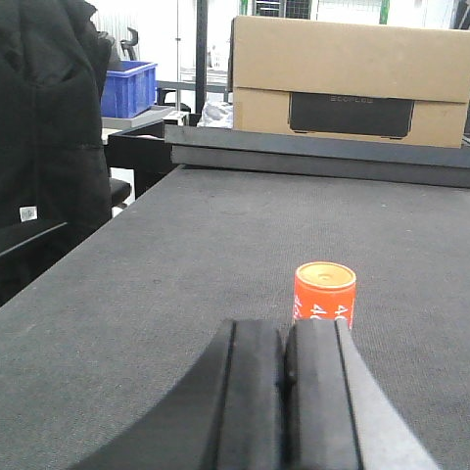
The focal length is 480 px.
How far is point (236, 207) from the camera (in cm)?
74.7
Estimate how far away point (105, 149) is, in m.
1.323
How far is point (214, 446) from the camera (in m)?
0.070
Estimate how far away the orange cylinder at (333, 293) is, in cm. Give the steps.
Actual size ≈ 4.4 cm
Edge pixels: (294, 289), (355, 296)
Size in the image = √((355 - 294)² + (296 - 289)²) = 61 px
Distance from the camera = focal length × actual size / size in the image = 480 × 4.4 / 61 = 34.6 cm
